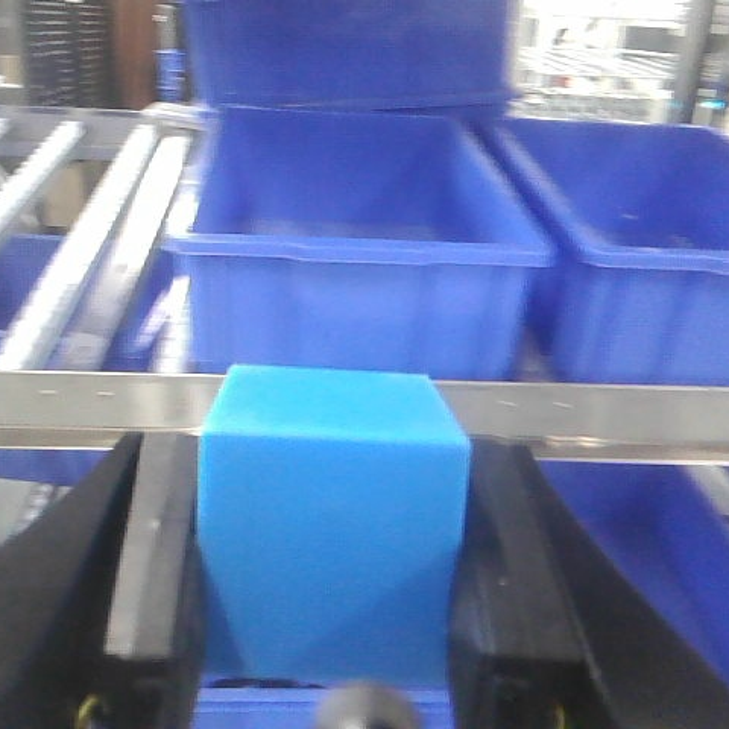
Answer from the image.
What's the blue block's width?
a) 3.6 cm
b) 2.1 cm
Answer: a
